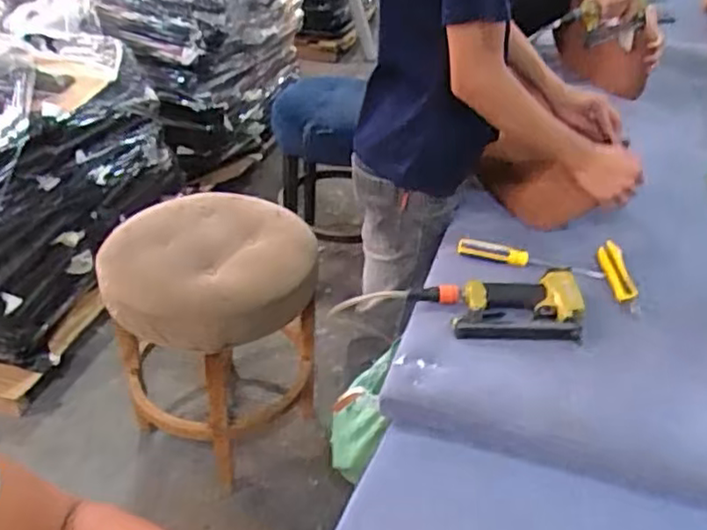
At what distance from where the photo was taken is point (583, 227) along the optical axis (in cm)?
114.4

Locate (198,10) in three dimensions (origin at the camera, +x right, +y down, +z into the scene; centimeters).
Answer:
(-58.4, -96.7, 257.2)

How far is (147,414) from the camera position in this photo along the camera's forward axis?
1604 millimetres

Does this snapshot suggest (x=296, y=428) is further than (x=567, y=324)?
Yes

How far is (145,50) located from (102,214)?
0.89 m

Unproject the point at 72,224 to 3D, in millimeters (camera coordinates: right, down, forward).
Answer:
(-833, -121, 2029)

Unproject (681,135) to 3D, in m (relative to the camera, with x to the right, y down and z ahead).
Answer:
(0.736, -0.291, 1.481)

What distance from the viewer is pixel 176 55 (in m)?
2.63

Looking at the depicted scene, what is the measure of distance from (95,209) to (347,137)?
0.79 metres

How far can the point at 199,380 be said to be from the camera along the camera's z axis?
1899 millimetres

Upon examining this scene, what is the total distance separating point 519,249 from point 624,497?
1.487ft

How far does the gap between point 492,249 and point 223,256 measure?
0.68m

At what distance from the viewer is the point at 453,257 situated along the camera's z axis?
114.1 centimetres

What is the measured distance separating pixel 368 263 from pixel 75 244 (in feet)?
3.76

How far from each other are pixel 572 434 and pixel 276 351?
1392mm

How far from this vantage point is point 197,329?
136.2cm

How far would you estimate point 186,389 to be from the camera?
2.00 m

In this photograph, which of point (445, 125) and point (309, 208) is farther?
point (309, 208)

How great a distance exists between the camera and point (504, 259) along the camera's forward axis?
1.12 m

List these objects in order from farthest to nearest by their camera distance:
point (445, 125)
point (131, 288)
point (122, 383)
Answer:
point (122, 383) → point (131, 288) → point (445, 125)

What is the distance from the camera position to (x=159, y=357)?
200.0 centimetres

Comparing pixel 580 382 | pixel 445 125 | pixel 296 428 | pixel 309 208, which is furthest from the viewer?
pixel 309 208

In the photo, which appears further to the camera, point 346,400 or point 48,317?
point 48,317
